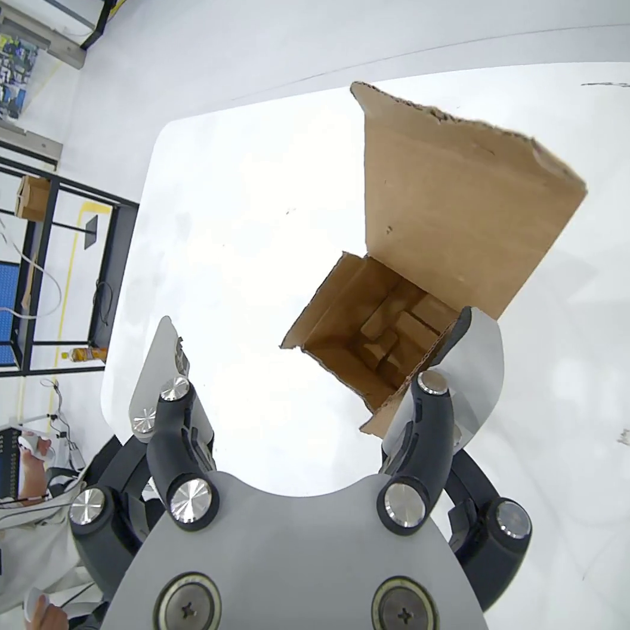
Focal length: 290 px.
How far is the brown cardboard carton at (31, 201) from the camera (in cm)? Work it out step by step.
Actual span ≈ 15.3 cm
Opposite edges: (28, 219), (36, 177)
Span in the image = √((36 - 28)² + (219 - 177)²) = 43 px
Distance = focal length · actual span / span in the image = 290 · 15.3 / 43 = 103.2 cm
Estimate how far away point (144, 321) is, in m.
0.52
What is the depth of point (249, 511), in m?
0.06
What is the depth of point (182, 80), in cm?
175.6
